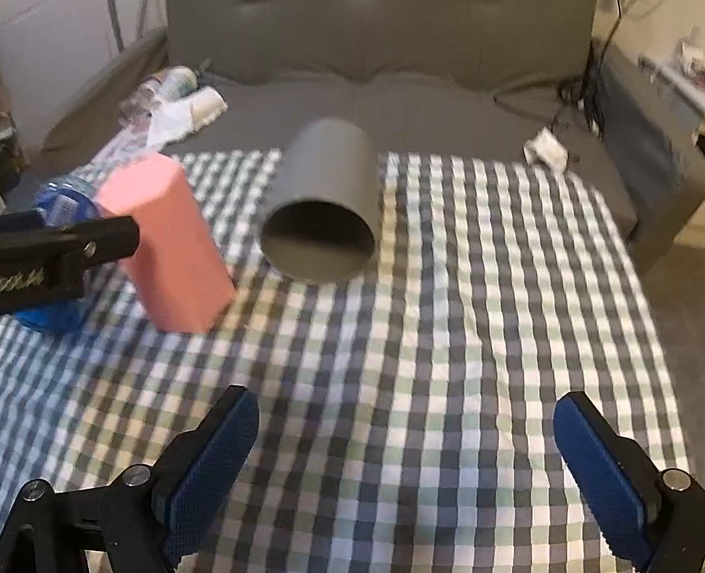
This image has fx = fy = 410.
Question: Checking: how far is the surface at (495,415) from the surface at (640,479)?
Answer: 5.5 inches.

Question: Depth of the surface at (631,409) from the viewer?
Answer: 7.5 inches.

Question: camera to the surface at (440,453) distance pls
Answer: 7.5 inches.

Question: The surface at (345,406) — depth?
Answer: 8.1 inches.

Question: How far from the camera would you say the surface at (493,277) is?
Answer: 10.2 inches.

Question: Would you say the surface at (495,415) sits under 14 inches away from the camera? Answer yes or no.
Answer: Yes.

